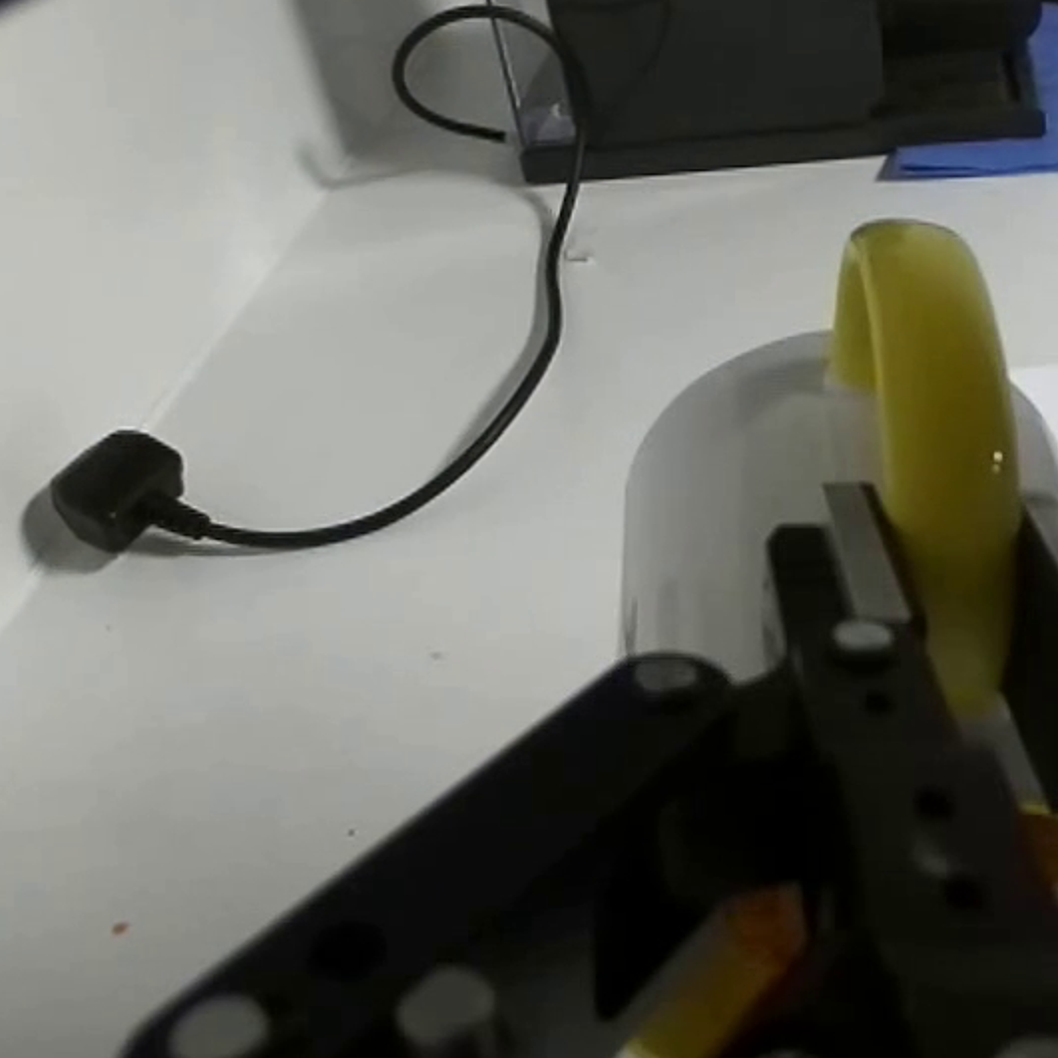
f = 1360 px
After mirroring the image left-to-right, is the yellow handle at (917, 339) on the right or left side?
Left
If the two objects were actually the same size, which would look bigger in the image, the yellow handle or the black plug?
The yellow handle
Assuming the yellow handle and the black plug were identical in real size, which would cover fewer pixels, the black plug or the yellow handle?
The black plug
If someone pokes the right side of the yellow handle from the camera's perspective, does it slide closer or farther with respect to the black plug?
Closer
